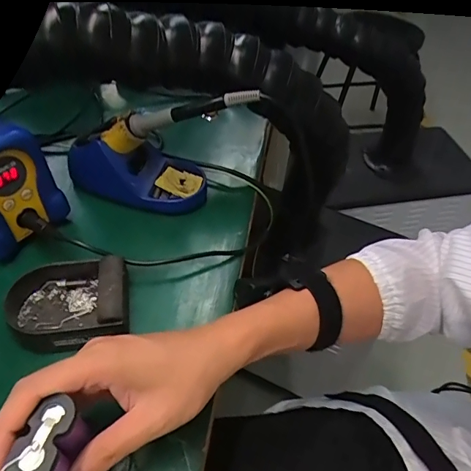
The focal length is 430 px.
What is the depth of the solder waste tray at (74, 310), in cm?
37.2
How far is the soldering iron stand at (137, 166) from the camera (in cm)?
47.5
